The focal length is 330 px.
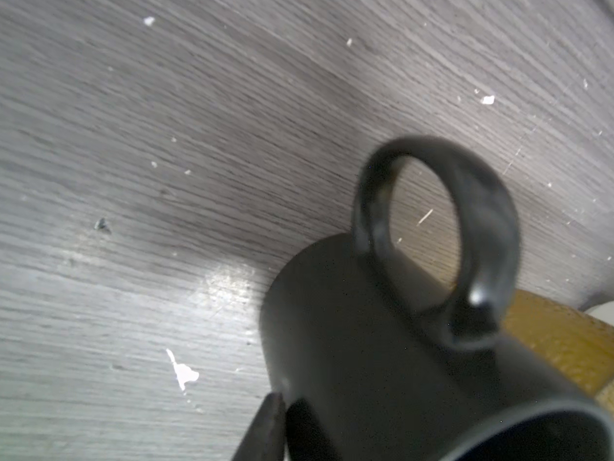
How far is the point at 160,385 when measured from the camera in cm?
14.4

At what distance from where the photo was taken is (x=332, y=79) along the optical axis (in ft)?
0.41

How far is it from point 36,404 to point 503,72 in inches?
9.17

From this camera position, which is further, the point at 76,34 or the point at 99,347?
the point at 99,347

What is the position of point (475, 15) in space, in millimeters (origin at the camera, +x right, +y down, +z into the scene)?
(70, -84, 132)

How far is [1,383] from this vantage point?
4.97 inches

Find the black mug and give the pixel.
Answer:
(375,351)

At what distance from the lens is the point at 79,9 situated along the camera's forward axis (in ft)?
0.33

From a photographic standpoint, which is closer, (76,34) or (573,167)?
(76,34)

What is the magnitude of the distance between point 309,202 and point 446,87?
75mm

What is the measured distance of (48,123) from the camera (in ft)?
0.35

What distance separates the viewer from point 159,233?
12.5 cm

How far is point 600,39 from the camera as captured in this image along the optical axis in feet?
0.50

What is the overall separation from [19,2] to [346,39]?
100mm

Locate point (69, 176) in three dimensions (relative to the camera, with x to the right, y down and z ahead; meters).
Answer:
(-0.078, -0.017, 0.112)

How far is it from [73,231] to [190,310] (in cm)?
4.9

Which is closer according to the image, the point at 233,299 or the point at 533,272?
the point at 233,299

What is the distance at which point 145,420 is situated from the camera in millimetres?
147
